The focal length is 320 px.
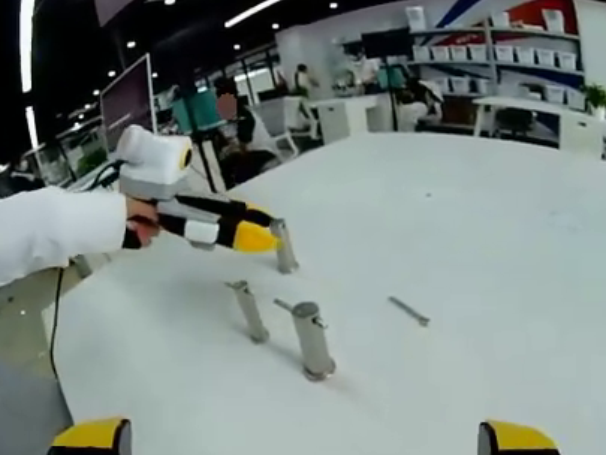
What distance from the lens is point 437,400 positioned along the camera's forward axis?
0.610 ft

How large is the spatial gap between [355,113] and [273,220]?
3496 millimetres

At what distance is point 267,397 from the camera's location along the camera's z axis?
219 millimetres

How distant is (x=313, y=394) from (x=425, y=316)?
0.125 m

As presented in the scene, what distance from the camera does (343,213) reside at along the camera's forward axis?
1.670ft

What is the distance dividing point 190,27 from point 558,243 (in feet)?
7.361

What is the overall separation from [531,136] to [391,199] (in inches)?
162.75

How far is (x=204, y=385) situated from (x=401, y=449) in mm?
172

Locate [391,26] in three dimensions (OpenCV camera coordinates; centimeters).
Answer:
(152.9, -358.1, 459.3)

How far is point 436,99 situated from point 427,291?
475.7 cm

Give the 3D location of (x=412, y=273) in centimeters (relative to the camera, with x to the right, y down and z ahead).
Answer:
(11.9, 4.7, 33.0)

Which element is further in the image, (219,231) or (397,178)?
(397,178)

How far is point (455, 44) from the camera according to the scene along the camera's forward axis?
4.259m

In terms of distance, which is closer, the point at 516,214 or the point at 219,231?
the point at 219,231

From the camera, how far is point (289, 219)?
0.531m

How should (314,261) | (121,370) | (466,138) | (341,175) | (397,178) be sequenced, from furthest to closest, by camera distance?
1. (466,138)
2. (341,175)
3. (397,178)
4. (314,261)
5. (121,370)

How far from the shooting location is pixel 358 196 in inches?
22.30

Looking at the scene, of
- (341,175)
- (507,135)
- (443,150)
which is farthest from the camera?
(507,135)

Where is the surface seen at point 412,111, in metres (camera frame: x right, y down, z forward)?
(1.467, -1.620, 3.960)

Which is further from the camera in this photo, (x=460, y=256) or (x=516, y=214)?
(x=516, y=214)

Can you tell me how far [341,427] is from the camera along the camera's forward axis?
0.603 ft

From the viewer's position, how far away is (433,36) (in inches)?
175.14

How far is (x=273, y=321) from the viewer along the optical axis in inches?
11.95
